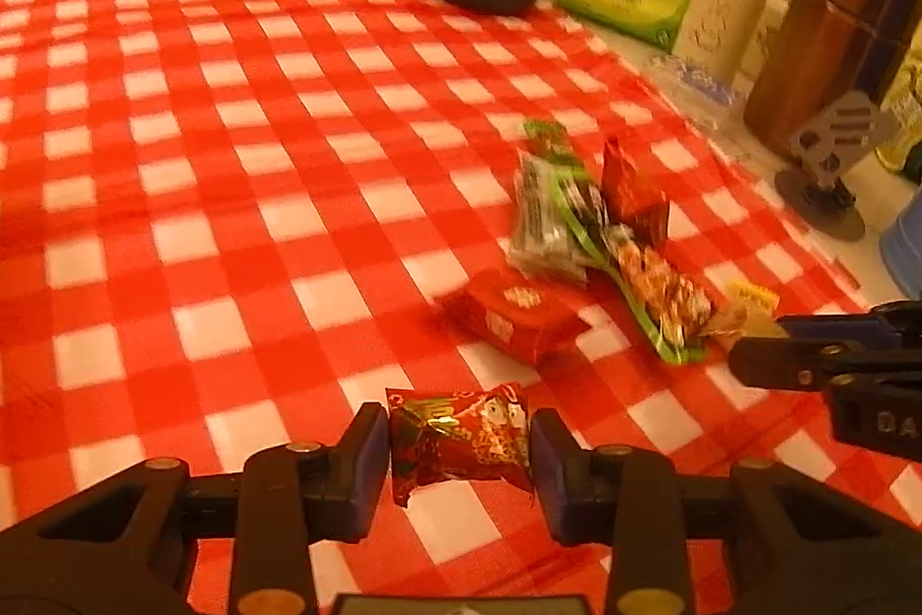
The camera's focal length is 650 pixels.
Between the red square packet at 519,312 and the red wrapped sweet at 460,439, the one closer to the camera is the red wrapped sweet.
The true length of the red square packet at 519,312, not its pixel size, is 5cm.
